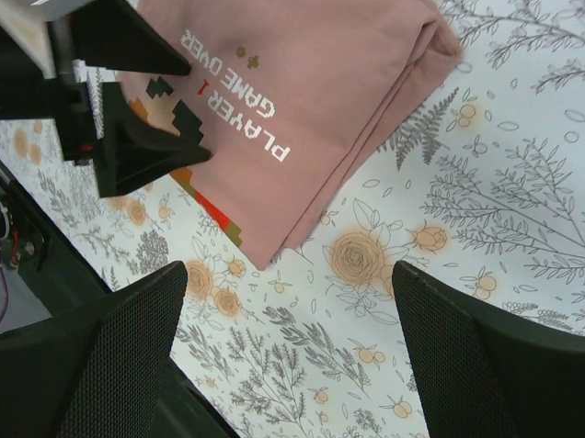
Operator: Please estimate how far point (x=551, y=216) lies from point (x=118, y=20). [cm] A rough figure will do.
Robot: 31 centimetres
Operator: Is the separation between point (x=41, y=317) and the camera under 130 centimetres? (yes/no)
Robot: Yes
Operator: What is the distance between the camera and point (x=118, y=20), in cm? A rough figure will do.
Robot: I'd say 25 centimetres.
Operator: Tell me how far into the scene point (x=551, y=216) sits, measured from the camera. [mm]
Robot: Point (x=551, y=216) sits about 208 millimetres away.
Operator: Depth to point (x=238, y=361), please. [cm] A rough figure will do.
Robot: The camera is 35 centimetres from point (x=238, y=361).
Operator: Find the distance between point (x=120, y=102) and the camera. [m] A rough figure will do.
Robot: It's 0.22 metres away.
